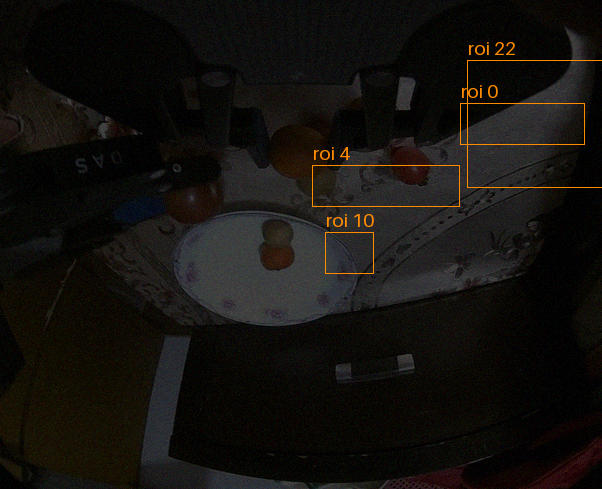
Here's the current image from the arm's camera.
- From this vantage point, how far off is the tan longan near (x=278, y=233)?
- 228 mm
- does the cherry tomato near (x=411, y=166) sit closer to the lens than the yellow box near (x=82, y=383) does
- yes
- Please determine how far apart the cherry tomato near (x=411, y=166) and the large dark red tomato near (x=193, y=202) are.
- 149 mm
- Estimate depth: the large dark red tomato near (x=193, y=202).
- 163 mm
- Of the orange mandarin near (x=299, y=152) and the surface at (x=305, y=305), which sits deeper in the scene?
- the surface at (x=305, y=305)
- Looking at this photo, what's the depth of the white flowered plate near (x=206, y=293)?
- 296 mm
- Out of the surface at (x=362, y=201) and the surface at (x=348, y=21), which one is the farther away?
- the surface at (x=362, y=201)
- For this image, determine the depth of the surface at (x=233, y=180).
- 224 mm
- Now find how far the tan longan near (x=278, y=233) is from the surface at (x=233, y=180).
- 57 mm
